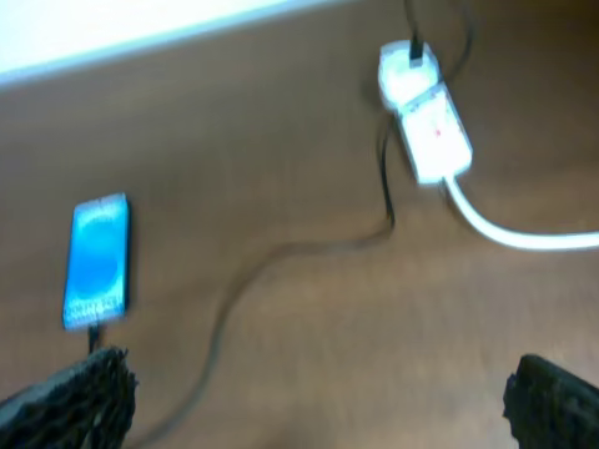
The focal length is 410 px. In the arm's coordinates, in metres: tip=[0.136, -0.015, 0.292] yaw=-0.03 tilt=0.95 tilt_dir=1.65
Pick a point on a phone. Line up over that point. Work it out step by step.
Phone: at (95, 294)
Going straight down, the gripper lands at: (374, 430)
Offset right in the picture ≈ -0.306 m
Offset up in the picture ≈ 0.134 m
Picture right, in the arm's axes = (cos(yaw), sin(yaw)) = (cos(-0.03), sin(-0.03)) = (1.000, -0.030)
Picture up, in the arm's axes = (-sin(yaw), cos(yaw)) = (0.030, 1.000)
Move = offset right × picture right + offset up × picture up = -0.306 × (1.000, -0.030) + 0.134 × (0.030, 1.000) = (-0.302, 0.143) m
Goal = tip + move = (0.136, -0.015) + (-0.302, 0.143) = (-0.166, 0.128) m
Distance to move = √((-0.302)² + 0.143²) = 0.334 m
Lined up already (within 0.02 m)? 0.334 ≥ 0.02, so no
